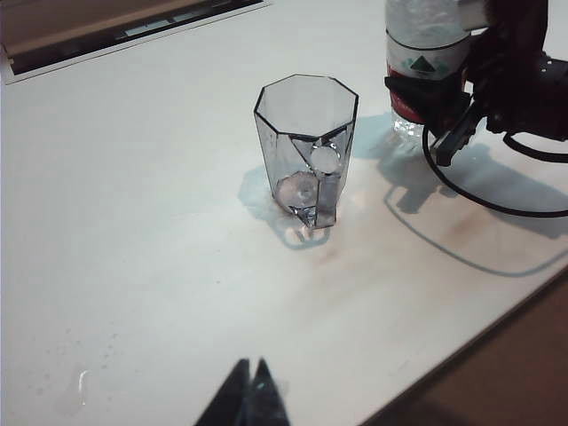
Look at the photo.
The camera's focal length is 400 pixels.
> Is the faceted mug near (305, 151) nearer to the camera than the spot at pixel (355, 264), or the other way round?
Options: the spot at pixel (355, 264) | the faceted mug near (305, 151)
the faceted mug near (305, 151)
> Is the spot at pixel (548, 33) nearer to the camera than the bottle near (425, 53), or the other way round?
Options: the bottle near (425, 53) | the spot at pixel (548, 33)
the bottle near (425, 53)
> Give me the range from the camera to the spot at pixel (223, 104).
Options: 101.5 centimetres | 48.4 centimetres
48.4 centimetres
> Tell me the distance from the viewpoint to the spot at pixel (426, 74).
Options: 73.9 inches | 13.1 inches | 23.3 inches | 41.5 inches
13.1 inches
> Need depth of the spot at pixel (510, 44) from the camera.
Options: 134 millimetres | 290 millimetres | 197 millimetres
290 millimetres
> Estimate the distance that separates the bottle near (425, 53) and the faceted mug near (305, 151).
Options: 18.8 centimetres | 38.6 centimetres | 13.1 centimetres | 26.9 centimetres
13.1 centimetres
